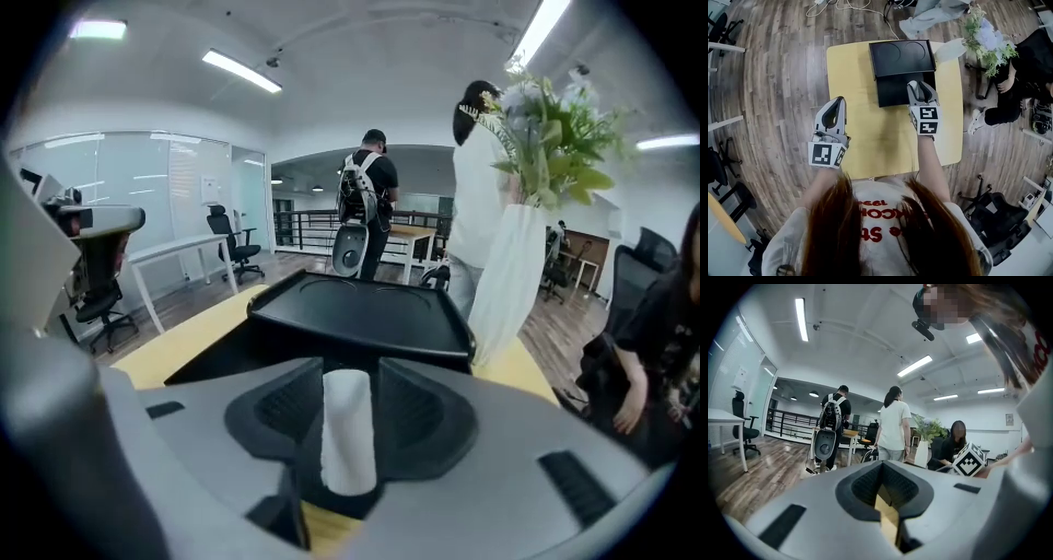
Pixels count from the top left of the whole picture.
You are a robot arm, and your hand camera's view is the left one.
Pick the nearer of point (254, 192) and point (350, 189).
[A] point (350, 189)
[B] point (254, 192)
A
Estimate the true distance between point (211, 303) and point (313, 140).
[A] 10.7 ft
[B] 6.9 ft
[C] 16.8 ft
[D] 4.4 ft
A
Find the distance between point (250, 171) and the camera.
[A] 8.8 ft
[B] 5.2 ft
A
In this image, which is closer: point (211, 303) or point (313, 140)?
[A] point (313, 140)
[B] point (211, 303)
B
